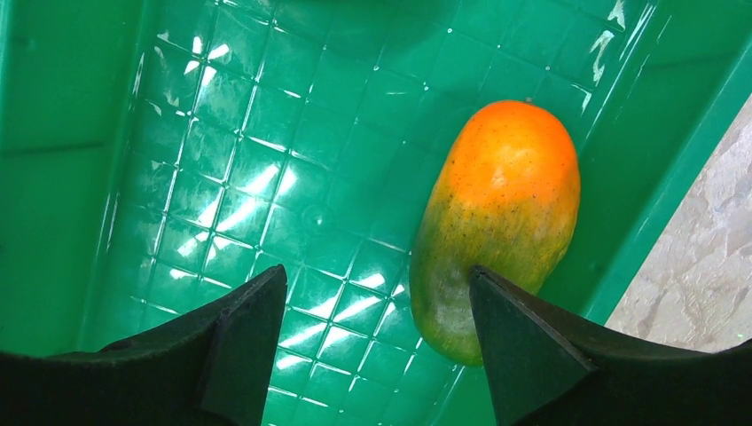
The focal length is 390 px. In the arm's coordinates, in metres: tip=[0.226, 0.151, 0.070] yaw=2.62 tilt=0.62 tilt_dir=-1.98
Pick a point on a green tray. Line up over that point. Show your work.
Green tray: at (231, 130)
Where the gripper would land: (387, 246)
Gap right in the picture ≈ -0.077 m
Gap up in the picture ≈ 0.060 m
Picture right, in the arm's axes = (cos(yaw), sin(yaw)) = (cos(2.62), sin(2.62)) = (-0.867, 0.498)
Picture up, in the arm's axes = (-sin(yaw), cos(yaw)) = (-0.498, -0.867)
Move = gap right * picture right + gap up * picture up = -0.077 * (-0.867, 0.498) + 0.060 * (-0.498, -0.867) = (0.037, -0.090) m
New position = tip + move = (0.226, 0.151) + (0.037, -0.090) = (0.263, 0.061) m
Distance to move = sqrt(0.037^2 + (-0.090)^2) = 0.097 m
Lined up already (within 0.02 m)? 0.097 >= 0.02, so no
